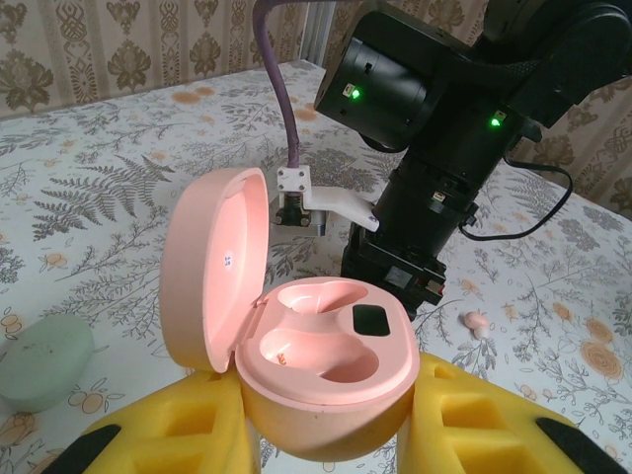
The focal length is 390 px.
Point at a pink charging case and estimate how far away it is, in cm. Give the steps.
Pixel: (328, 387)
Opposite edges: (171, 221), (394, 433)
Size in pixels = √((394 - 171)² + (433 - 221)²) = 308 px
True size ≈ 5.7 cm
Distance from the camera = focal length · true size / size in pixels = 390 · 5.7 / 308 = 7.2 cm
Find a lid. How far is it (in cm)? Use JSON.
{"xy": [196, 285], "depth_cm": 6.2}
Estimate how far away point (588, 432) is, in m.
0.306
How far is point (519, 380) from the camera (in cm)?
32.8
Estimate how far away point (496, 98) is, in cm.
22.0
